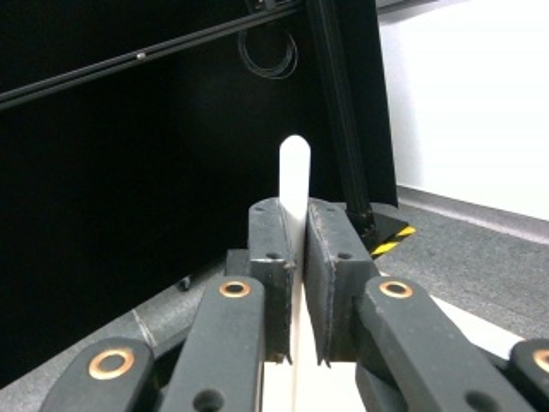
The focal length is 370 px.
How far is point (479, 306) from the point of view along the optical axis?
1.228 m

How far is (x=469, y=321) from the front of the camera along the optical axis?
0.493m

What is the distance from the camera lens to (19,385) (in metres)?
1.336

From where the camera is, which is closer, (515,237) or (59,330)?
(59,330)

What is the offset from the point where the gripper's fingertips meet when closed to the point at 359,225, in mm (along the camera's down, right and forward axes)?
(80, 375, 1579)

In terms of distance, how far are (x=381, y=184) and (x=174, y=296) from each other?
1.045 meters

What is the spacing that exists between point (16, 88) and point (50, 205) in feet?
1.244

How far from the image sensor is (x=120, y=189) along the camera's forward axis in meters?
1.334

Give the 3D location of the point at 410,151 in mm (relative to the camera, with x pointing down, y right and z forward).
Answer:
(-257, 645, 1793)

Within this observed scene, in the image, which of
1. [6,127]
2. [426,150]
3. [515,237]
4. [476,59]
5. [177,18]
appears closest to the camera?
[6,127]

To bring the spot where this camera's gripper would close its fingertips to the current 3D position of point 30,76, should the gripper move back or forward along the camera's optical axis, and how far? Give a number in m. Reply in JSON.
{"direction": "forward", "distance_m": 0.941}

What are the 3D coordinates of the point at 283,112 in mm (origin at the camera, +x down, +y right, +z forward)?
(-405, 39, 1614)

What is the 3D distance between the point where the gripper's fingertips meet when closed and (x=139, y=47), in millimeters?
1296

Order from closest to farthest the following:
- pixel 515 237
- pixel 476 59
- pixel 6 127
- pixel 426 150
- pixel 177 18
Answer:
pixel 6 127
pixel 177 18
pixel 476 59
pixel 515 237
pixel 426 150

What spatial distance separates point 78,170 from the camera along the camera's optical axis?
1230 mm

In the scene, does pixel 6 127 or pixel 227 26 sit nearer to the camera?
pixel 6 127

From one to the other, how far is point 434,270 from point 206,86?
1105 mm

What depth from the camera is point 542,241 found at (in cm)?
141.0

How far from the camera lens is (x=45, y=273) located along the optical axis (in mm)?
1268

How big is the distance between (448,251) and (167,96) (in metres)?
1.230

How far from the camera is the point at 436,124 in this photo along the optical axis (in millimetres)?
1608

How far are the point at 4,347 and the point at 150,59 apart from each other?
111.7 centimetres

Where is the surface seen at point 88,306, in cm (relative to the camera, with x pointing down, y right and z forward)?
(38.7, -71.8, 139.8)

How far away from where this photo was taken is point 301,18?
1.485 m

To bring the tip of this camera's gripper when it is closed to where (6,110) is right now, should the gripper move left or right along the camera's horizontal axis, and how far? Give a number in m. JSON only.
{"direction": "left", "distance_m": 0.792}

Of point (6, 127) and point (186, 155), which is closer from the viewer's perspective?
point (6, 127)

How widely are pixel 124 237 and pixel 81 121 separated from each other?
45.5cm
